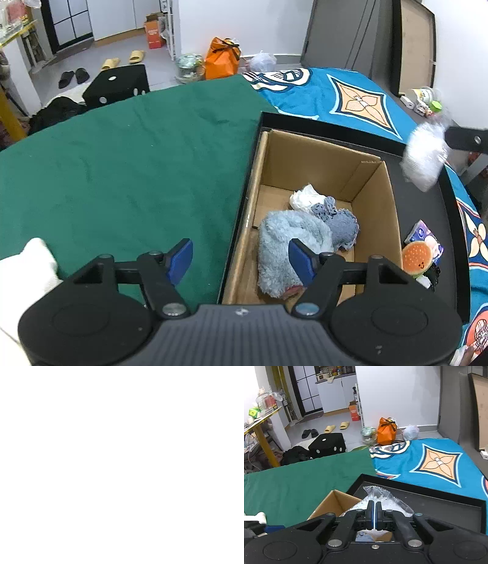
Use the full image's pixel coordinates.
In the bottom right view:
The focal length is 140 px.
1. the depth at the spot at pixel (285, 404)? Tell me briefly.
The spot at pixel (285, 404) sits about 7.9 ft away.
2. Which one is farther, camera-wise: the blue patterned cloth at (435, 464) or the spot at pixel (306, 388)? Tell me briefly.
The spot at pixel (306, 388) is further.
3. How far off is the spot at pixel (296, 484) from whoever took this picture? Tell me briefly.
1.7 ft from the camera.
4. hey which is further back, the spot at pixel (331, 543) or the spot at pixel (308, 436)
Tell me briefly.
Probably the spot at pixel (308, 436).
